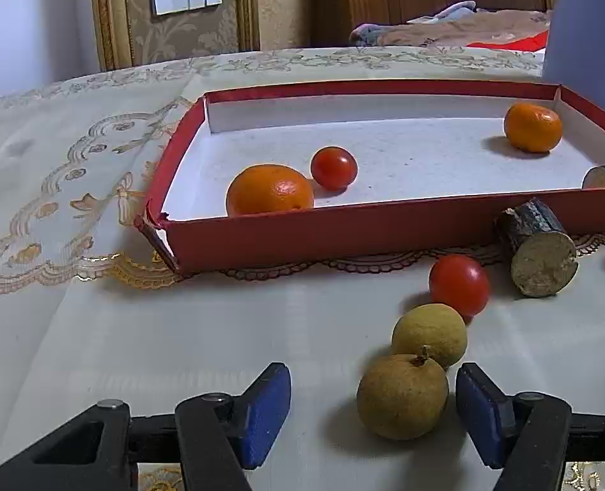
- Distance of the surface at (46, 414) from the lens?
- 15.9 centimeters
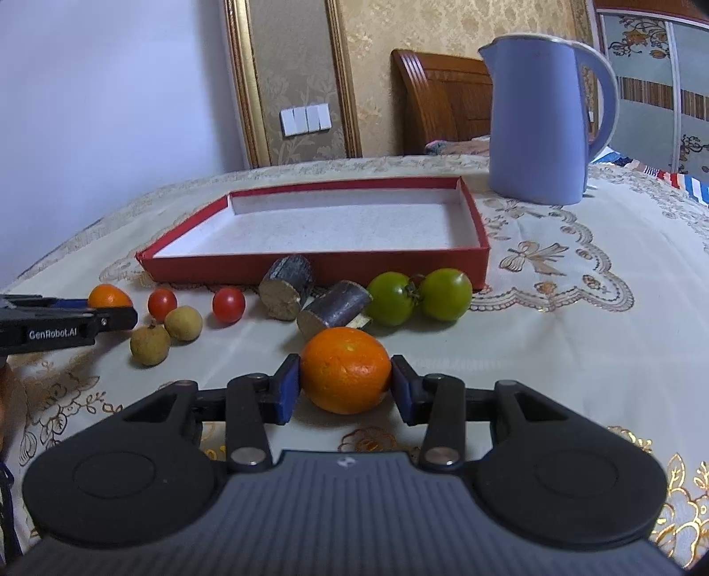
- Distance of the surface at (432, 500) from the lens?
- 4.5 centimeters
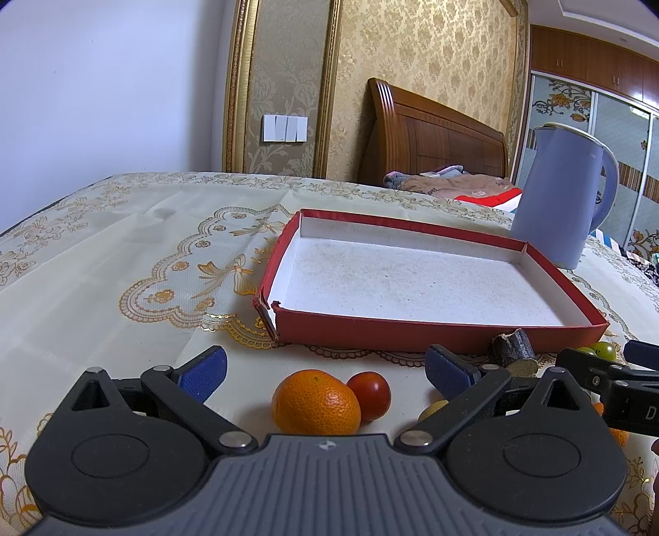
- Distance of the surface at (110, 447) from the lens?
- 4.7 centimeters
